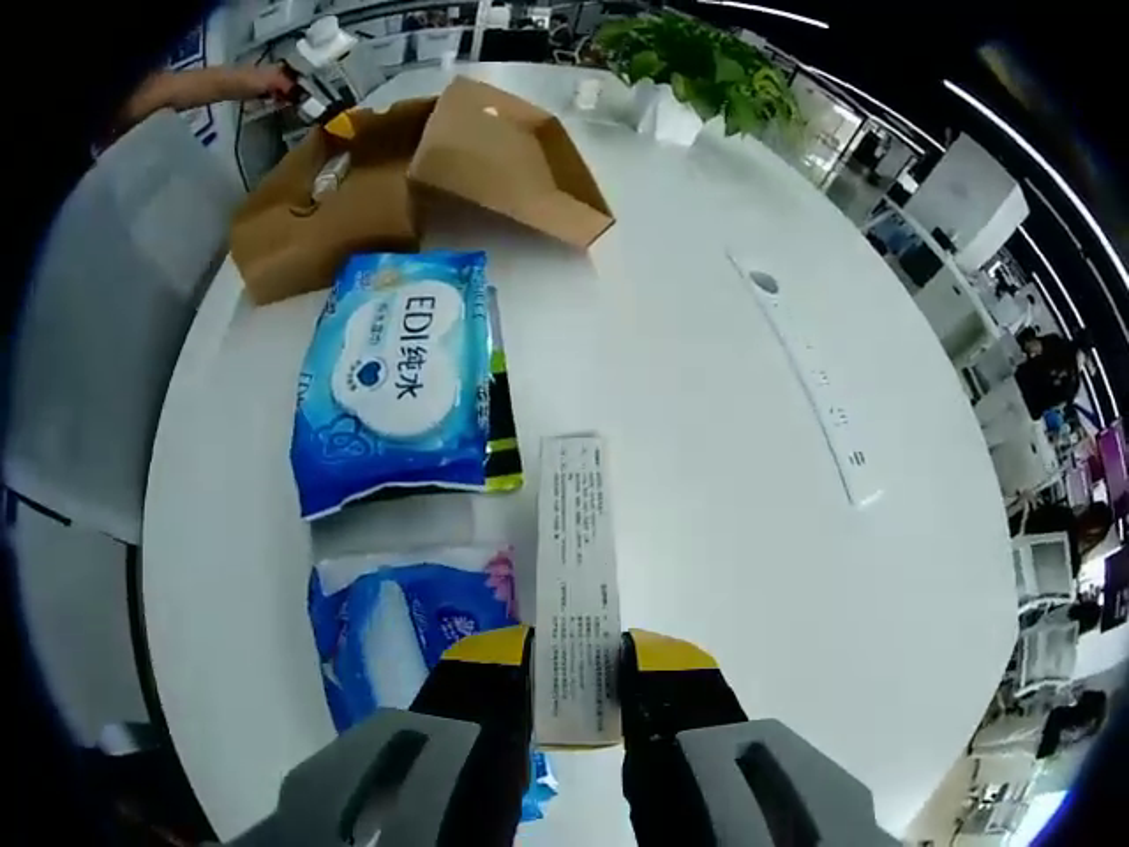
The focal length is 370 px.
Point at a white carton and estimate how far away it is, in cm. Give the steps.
Pixel: (577, 592)
Edges: (537, 590), (616, 590)
Apparent size = 616 - 537 = 79 px
True size: about 2.5 cm
Distance = focal length * true size / apparent size = 370 * 2.5 / 79 = 11.7 cm
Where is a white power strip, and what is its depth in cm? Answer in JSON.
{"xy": [817, 374], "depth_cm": 30.1}
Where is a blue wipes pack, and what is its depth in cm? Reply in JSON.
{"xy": [394, 380], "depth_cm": 17.5}
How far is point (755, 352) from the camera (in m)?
0.291
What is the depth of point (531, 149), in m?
0.337
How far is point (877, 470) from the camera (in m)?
0.275
